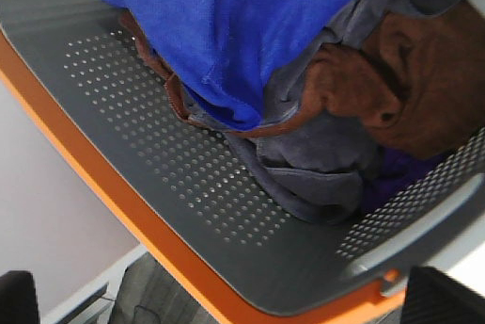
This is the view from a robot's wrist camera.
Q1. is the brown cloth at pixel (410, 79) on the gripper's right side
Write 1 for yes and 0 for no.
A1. 1

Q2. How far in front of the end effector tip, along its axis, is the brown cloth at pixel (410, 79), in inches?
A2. 9in

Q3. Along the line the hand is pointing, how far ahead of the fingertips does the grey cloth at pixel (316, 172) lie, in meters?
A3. 0.25m

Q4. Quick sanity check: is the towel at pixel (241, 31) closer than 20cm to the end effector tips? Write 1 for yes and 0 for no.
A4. 0

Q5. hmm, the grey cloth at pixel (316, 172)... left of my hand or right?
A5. right

